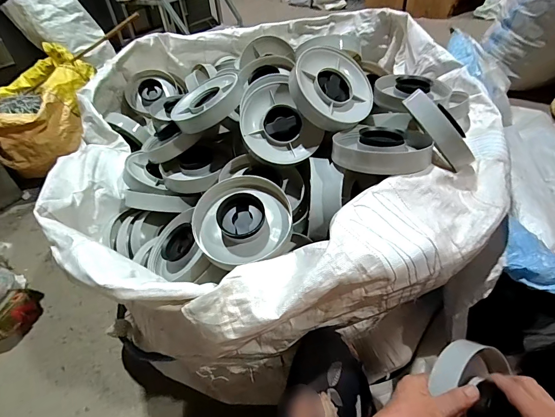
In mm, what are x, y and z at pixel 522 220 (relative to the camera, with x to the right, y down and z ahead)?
(504, 24, 683)

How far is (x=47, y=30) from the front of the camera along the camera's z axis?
2.217 meters

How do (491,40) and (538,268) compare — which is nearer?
(538,268)

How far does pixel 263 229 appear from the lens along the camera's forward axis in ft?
1.736

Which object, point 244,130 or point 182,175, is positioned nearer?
point 244,130

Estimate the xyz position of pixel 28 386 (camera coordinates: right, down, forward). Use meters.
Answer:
(-0.701, 0.500, 0.935)

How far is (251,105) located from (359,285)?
1.226 feet

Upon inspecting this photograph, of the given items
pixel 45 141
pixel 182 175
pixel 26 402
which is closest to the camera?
pixel 182 175

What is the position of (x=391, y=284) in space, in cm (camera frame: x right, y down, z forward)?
(15.6, 10.4, 45.5)

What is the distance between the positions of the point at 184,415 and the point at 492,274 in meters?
0.776

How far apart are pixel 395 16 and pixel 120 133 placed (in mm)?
1001

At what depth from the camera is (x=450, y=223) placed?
49.6 centimetres

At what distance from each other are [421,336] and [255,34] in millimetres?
1243

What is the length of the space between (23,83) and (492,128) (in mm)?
2147

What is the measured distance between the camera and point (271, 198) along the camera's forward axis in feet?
1.821

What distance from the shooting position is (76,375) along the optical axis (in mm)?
947

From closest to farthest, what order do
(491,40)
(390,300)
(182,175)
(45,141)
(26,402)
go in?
(390,300)
(182,175)
(26,402)
(45,141)
(491,40)

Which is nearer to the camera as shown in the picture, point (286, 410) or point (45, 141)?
point (286, 410)

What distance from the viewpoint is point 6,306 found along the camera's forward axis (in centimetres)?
105.2

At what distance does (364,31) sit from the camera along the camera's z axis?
1.255m

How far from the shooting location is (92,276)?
45.5 cm

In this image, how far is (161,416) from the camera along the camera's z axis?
2.818 feet

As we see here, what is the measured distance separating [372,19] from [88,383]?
1501 millimetres
